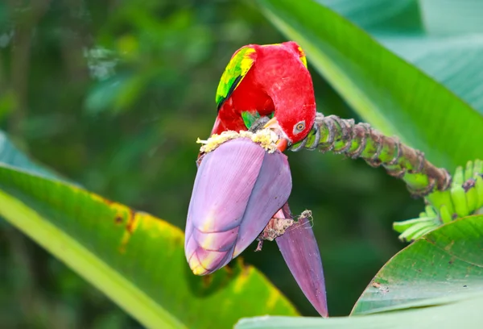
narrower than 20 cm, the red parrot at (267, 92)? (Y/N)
Y

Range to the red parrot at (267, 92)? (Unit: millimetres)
About 1017 mm from the camera.

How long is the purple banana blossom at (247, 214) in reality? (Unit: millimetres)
Roughly 185 mm.

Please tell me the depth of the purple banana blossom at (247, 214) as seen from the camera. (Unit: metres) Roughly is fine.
The purple banana blossom at (247, 214) sits about 0.87 m away.

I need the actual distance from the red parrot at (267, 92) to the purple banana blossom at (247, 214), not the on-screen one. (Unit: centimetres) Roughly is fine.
Estimated: 20 cm.

